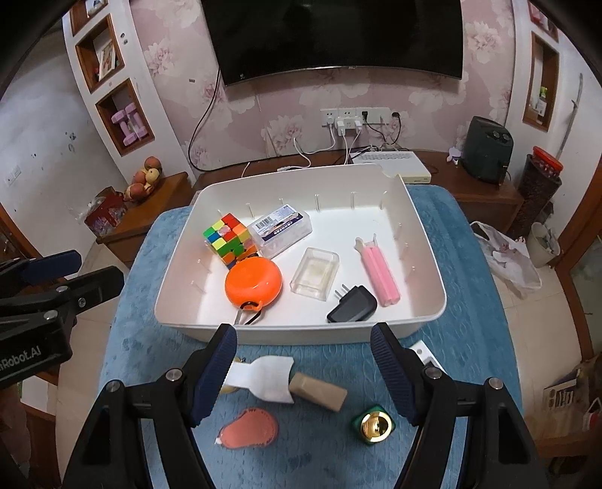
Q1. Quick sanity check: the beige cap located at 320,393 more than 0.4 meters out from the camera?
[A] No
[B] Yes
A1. [A]

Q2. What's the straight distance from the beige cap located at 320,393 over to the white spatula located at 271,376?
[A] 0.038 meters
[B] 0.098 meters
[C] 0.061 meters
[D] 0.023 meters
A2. [C]

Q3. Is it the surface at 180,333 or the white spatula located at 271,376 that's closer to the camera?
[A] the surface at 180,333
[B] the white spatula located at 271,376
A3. [B]

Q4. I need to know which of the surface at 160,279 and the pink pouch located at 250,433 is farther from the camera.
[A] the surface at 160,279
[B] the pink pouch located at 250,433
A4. [A]

